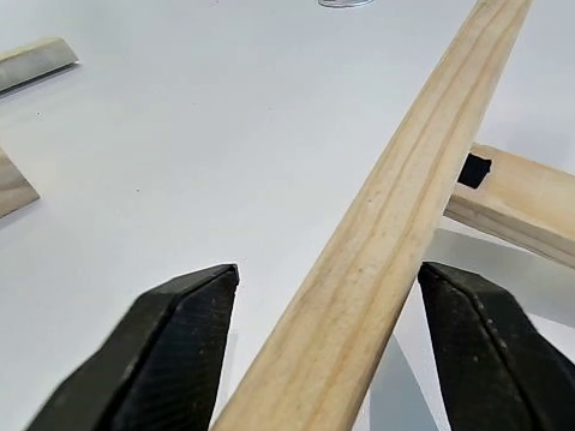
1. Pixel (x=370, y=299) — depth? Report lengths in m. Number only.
0.08
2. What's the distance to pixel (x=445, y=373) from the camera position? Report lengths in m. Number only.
0.08
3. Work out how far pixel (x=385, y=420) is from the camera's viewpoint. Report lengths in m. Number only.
0.10
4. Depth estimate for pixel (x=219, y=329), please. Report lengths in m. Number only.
0.09
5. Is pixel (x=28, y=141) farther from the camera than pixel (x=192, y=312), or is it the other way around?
pixel (x=28, y=141)
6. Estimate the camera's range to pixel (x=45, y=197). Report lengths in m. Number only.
0.21
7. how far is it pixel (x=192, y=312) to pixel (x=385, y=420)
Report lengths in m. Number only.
0.07
